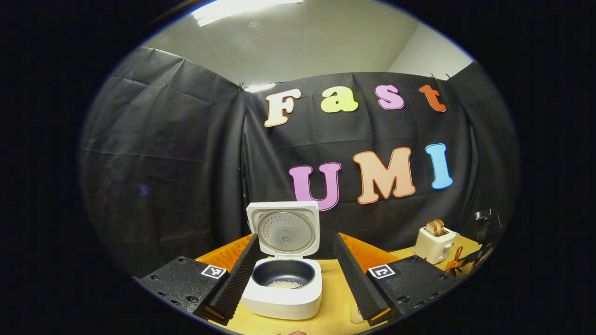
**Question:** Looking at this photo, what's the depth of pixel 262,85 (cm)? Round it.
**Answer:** 110 centimeters

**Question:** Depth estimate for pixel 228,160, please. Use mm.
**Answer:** 820 millimeters

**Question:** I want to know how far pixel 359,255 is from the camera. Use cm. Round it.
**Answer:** 9 centimeters

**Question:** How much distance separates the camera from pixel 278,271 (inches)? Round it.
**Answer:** 16 inches

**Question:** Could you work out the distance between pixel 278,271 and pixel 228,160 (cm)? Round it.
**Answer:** 72 centimeters

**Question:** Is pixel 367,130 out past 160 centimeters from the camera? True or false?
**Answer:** false

